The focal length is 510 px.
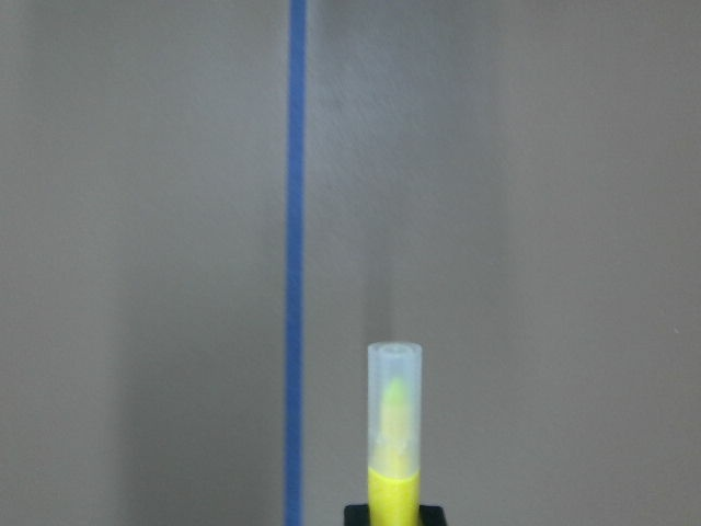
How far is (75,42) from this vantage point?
298 millimetres

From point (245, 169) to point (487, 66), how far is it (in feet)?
0.505

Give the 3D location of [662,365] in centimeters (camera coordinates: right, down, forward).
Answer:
(17.5, 5.9, 28.3)

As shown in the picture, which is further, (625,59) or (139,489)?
(625,59)

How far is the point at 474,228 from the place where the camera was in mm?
290

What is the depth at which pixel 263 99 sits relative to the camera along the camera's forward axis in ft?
0.970

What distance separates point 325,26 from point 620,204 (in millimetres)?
200

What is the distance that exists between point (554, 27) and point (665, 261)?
15.1cm

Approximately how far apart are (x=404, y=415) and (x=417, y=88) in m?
0.210

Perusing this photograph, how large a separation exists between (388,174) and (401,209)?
2.2cm

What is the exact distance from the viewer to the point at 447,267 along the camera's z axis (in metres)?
0.288

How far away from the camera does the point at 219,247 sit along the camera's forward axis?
289 mm

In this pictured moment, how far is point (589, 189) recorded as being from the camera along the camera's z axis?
0.957 ft

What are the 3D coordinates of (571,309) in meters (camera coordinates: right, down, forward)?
(0.125, 0.027, 0.286)

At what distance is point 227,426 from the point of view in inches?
11.01

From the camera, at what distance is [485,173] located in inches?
11.51

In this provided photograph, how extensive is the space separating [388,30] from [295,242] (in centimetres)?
13.7

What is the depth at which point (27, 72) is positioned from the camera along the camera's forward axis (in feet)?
0.974

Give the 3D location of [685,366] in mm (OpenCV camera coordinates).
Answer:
(188, 59, 283)
